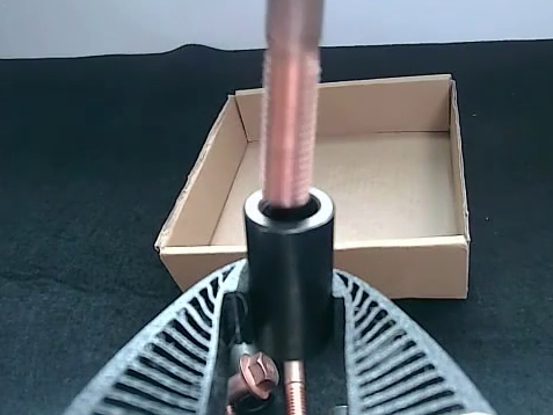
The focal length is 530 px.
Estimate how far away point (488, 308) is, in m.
0.265
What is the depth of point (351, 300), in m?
0.117
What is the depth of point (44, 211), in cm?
39.4
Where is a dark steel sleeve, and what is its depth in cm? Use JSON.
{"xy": [289, 240], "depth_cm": 10.3}
